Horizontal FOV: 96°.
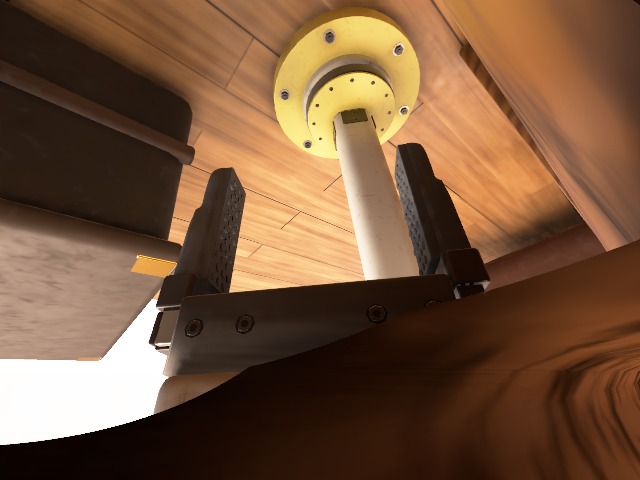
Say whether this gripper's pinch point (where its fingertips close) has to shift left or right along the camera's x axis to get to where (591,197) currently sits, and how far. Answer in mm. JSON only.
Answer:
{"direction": "right", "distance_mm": 67}

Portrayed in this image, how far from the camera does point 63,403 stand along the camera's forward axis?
2676 millimetres

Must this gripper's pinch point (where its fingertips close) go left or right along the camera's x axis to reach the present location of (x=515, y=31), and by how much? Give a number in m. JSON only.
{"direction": "right", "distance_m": 0.022}

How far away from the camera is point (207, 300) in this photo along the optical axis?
74 millimetres

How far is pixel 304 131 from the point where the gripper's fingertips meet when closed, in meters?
0.694

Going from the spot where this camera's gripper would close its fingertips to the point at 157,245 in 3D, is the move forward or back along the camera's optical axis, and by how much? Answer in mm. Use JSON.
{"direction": "forward", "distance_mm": 309}

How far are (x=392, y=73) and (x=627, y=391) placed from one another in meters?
0.697

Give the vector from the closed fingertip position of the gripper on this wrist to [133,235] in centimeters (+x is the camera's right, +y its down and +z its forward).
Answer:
(-27.2, 2.4, 29.4)

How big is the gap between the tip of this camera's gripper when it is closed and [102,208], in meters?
0.454

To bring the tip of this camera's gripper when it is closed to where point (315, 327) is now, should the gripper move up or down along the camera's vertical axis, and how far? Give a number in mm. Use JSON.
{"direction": "down", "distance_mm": 51}

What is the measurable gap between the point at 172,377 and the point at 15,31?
0.743 metres

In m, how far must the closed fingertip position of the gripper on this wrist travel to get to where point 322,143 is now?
0.641

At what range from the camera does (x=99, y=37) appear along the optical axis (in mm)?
581

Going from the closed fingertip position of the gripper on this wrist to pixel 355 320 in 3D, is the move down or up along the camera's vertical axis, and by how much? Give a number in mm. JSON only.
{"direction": "down", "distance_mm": 49}

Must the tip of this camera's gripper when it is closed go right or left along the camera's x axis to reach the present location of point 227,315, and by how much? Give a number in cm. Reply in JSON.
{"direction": "left", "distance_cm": 2.1}

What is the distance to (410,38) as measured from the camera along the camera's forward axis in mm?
649

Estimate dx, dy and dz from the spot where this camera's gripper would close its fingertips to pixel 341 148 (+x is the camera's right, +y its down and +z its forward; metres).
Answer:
(0.048, -0.164, 0.484)

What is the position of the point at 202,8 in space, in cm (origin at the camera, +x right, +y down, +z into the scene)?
(-23.0, -45.3, 56.1)

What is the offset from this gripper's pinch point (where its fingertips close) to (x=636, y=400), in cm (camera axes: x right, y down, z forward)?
(17.5, 11.8, 3.0)

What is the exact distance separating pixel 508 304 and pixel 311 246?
1341 mm
